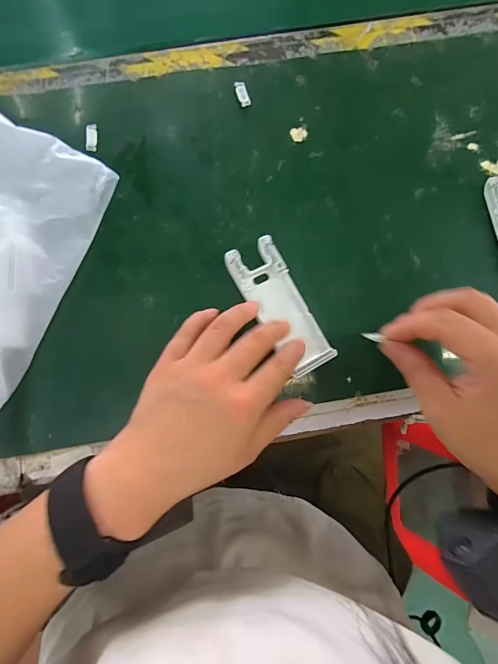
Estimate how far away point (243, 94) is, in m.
0.323
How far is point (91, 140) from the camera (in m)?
0.314
